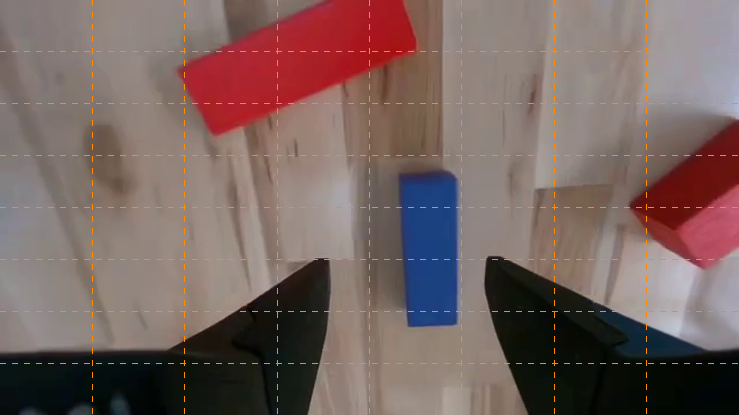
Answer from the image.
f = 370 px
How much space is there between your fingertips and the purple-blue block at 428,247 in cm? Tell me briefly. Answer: My estimate: 6.5 centimeters.
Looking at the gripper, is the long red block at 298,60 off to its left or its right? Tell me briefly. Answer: My answer: left.
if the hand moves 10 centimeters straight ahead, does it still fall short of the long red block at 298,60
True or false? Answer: False.
